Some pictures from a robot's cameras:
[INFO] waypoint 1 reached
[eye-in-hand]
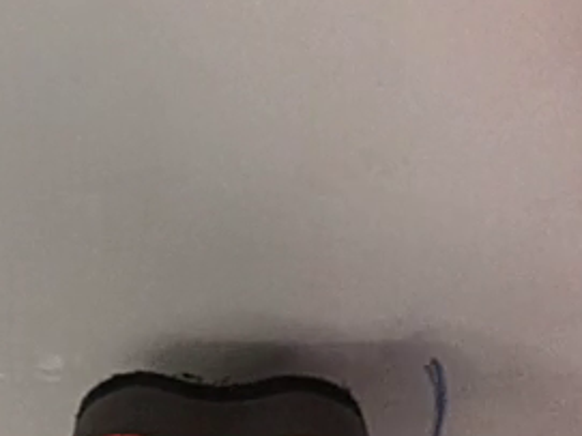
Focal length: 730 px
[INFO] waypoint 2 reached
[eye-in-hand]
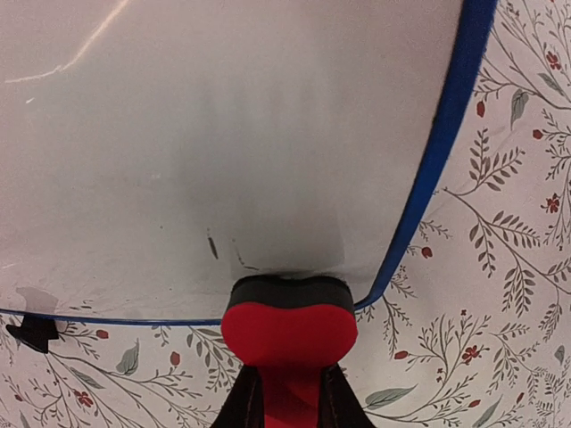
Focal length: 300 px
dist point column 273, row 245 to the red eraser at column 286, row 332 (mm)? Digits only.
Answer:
24
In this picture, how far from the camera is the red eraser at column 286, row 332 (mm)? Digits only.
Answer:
78
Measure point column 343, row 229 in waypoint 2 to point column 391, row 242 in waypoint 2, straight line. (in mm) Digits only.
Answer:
16
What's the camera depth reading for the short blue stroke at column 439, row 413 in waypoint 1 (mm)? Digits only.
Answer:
120
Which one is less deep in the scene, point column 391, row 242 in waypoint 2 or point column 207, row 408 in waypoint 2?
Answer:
point column 391, row 242 in waypoint 2
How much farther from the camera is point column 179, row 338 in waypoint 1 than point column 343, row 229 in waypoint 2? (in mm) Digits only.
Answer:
30
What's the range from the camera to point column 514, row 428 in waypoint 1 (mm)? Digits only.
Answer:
126
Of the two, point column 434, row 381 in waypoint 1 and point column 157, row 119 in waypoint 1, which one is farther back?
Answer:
point column 434, row 381 in waypoint 1
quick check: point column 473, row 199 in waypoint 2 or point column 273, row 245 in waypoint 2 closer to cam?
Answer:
point column 273, row 245 in waypoint 2
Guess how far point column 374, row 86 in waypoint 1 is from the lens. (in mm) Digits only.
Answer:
84
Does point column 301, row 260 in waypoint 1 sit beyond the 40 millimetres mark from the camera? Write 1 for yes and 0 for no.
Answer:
1
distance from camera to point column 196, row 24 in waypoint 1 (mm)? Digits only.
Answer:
78
